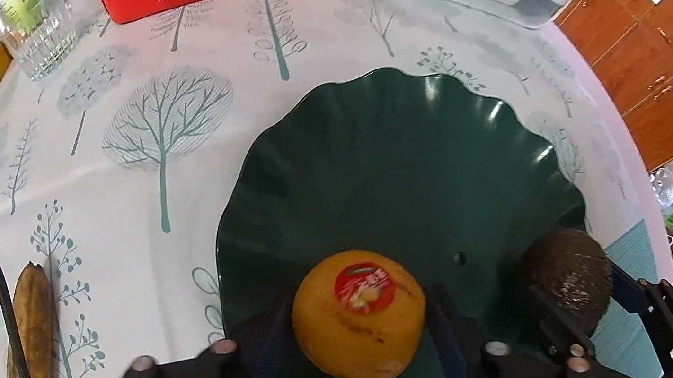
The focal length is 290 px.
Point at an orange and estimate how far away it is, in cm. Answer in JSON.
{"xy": [358, 316], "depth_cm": 8.7}
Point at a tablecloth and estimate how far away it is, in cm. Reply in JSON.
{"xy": [136, 125], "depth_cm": 14.7}
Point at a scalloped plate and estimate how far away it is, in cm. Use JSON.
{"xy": [391, 163], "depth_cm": 16.5}
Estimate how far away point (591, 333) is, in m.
0.107
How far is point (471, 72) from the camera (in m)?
0.227
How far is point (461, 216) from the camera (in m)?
0.166
